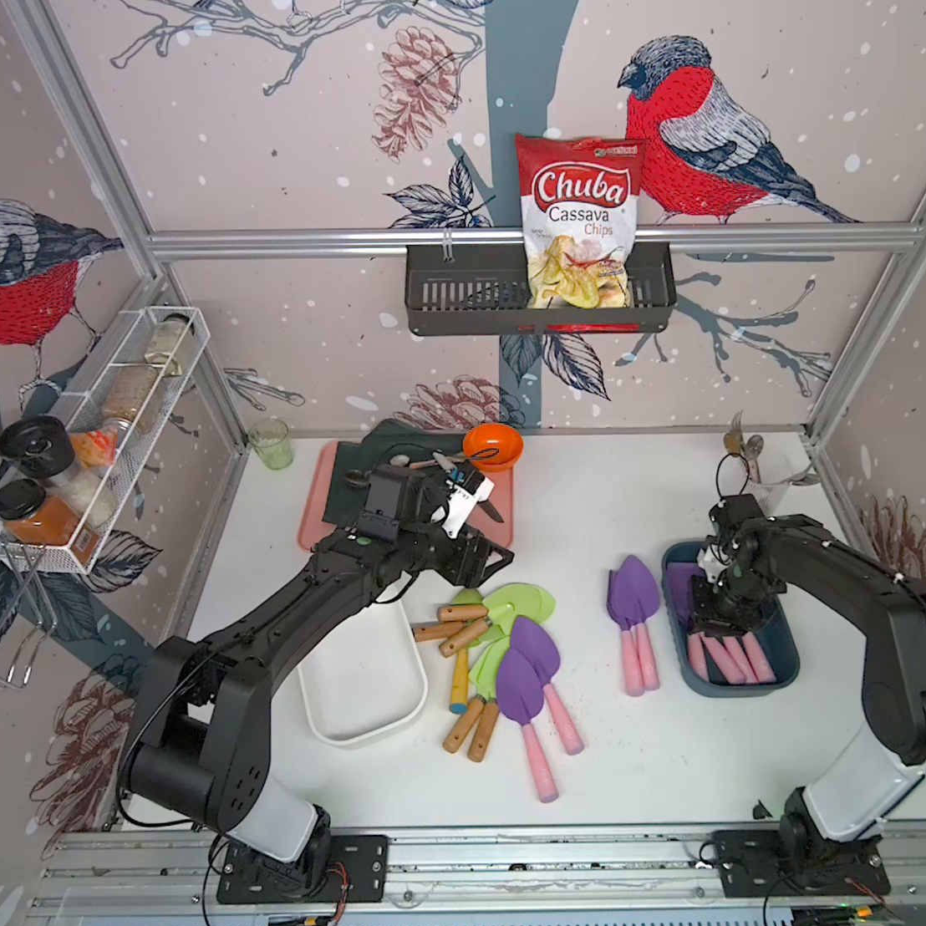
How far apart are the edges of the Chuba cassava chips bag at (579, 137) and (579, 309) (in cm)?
22.9
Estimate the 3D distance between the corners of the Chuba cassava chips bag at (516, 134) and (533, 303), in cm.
22.5
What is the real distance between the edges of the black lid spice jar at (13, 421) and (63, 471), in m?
0.075
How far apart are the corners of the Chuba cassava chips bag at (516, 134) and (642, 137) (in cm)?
17.4
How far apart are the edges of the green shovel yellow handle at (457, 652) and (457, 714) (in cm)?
9.5
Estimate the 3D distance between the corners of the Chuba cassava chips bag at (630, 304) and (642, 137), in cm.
22.2
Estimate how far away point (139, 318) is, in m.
0.900
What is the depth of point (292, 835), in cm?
62.0
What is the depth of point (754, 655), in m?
0.903
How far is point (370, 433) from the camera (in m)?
1.235
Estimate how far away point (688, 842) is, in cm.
78.6
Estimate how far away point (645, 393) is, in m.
1.233
